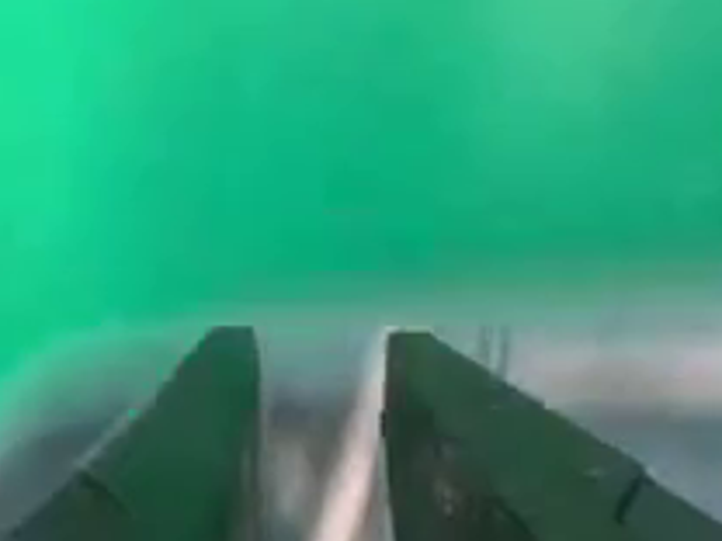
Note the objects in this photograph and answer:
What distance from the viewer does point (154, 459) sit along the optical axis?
7.6 centimetres

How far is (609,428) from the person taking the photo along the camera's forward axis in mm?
230

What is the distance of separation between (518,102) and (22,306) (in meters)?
0.11

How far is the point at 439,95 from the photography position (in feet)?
0.71

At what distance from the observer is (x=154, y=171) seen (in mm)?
223

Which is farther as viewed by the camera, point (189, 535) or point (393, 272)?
point (393, 272)

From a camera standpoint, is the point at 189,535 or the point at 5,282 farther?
the point at 5,282

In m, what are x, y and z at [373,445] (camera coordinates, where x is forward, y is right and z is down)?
(0.228, 0.002, 0.034)

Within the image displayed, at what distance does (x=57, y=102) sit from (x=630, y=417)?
0.423ft

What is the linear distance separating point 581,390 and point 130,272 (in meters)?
0.09

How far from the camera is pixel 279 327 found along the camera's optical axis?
230 mm

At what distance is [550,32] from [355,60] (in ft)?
0.12

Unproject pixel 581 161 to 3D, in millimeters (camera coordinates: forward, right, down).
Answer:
(217, 40, -21)

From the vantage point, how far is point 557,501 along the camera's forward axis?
74 mm

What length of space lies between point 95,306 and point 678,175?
4.64 inches

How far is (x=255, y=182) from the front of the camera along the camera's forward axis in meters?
0.22

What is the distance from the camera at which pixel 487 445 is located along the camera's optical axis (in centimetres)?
8.2

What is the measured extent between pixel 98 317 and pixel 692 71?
12.6 cm

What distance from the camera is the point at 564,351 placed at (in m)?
0.23

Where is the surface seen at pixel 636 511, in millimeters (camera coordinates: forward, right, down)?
(73, 17, 15)
